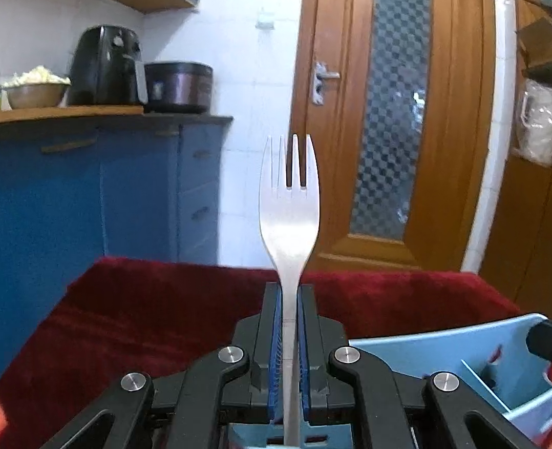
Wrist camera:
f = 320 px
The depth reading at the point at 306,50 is 116 cm.
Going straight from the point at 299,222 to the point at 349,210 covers 125 cm.
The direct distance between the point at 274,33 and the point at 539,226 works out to 125 cm.
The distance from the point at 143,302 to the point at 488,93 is 141 cm.
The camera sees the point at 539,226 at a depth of 74 cm.
